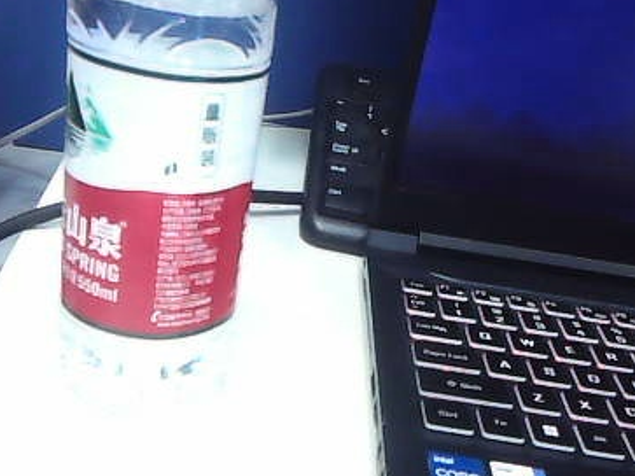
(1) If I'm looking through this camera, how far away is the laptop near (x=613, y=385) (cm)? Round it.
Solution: The depth of the laptop near (x=613, y=385) is 32 centimeters.
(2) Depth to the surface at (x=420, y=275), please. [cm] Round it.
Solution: The camera sees the surface at (x=420, y=275) at a depth of 38 centimeters.
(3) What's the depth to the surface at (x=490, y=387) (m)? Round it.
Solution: Along the camera's viewing axis, the surface at (x=490, y=387) is 0.31 meters out.
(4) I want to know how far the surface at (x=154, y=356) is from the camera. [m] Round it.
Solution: The surface at (x=154, y=356) appears at a camera distance of 0.27 meters.
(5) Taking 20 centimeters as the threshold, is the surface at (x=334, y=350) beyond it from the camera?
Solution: Yes
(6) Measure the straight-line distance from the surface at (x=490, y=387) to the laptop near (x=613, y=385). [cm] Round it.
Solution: The segment joining the surface at (x=490, y=387) and the laptop near (x=613, y=385) has a length of 5 centimeters.
